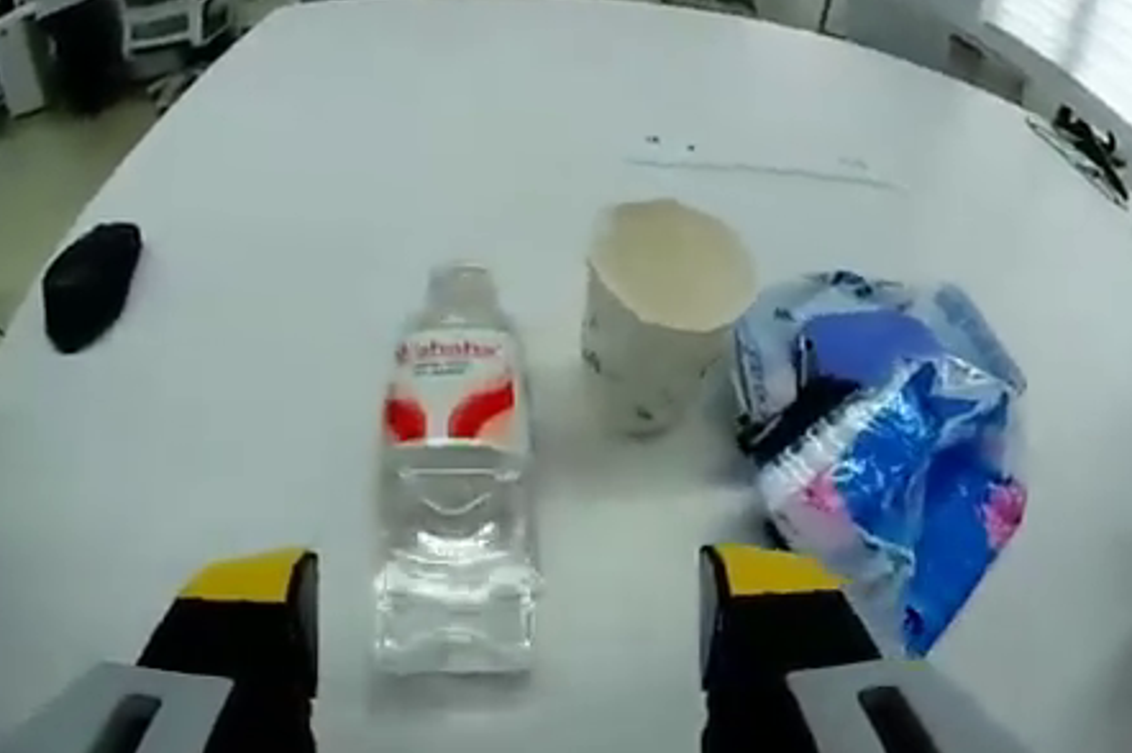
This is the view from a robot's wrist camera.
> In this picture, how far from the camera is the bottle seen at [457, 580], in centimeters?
Estimated at 14.9 centimeters.
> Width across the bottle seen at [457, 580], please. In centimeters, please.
Around 4.6 centimeters across.
